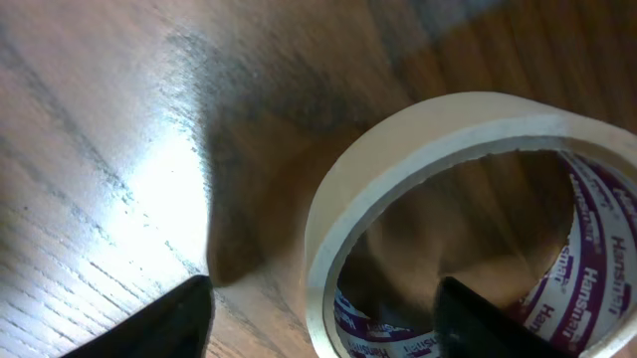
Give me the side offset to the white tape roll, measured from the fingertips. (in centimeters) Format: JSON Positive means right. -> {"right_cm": 2.6}
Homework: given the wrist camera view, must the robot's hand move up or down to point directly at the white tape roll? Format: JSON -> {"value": "up"}
